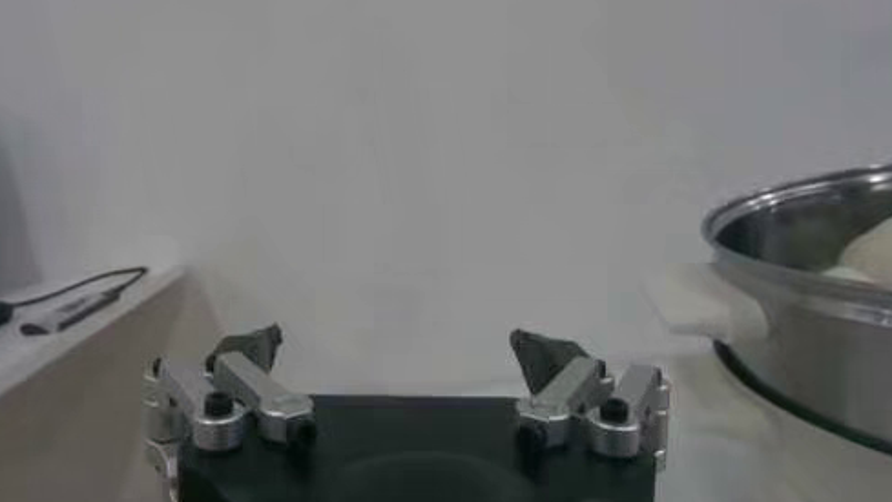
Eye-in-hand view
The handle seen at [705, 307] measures 6.3 cm across.
